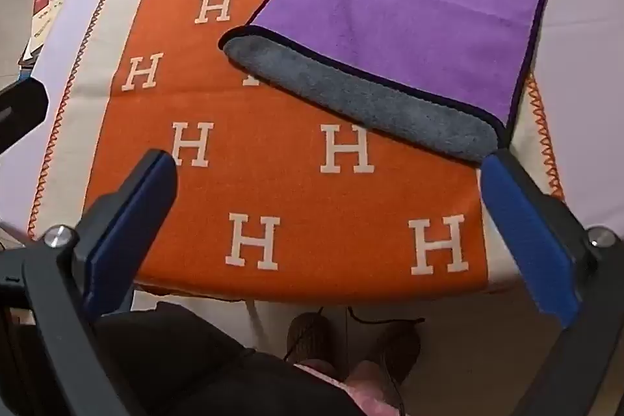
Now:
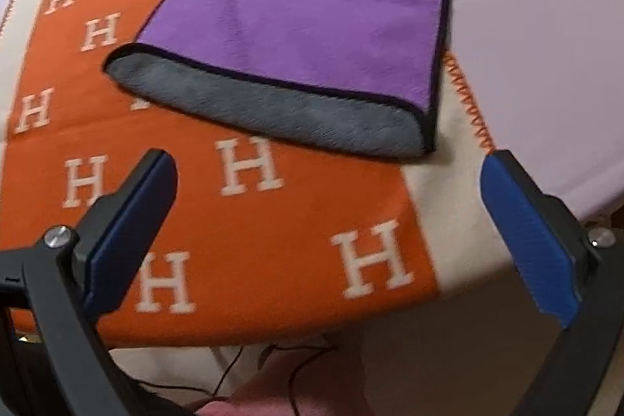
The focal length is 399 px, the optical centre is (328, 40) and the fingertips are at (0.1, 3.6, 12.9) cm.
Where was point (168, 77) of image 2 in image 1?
[282, 61]
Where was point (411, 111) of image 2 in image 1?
[493, 124]
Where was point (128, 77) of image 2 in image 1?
[243, 55]
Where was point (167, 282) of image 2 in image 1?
[257, 241]
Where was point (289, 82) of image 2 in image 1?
[393, 82]
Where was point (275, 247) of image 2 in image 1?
[359, 223]
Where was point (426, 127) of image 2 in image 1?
[503, 139]
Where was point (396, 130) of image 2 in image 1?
[478, 138]
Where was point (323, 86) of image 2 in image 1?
[422, 90]
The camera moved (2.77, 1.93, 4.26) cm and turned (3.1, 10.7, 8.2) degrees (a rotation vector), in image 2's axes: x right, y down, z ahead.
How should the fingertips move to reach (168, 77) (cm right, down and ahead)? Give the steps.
Match in image 1: (282, 61)
Lens distortion: too large to triangulate
Estimated depth: about 31.3 cm
Right of the camera: about -13.4 cm
Down from the camera: about 3.1 cm
Offset = (right, down, depth) - fingertips = (-13.4, 3.1, 31.3) - (0.1, 3.6, 12.9) = (-13.5, -0.5, 18.4) cm
Between the fingers? no
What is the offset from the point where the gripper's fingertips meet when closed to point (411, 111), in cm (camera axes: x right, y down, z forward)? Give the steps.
Match in image 1: (493, 124)
Lens distortion: too large to triangulate
Estimated depth: about 27.3 cm
Right of the camera: about 5.8 cm
Down from the camera: about 5.0 cm
Offset = (right, down, depth) - fingertips = (5.8, 5.0, 27.3) - (0.1, 3.6, 12.9) = (5.7, 1.4, 14.4) cm
Between the fingers? no
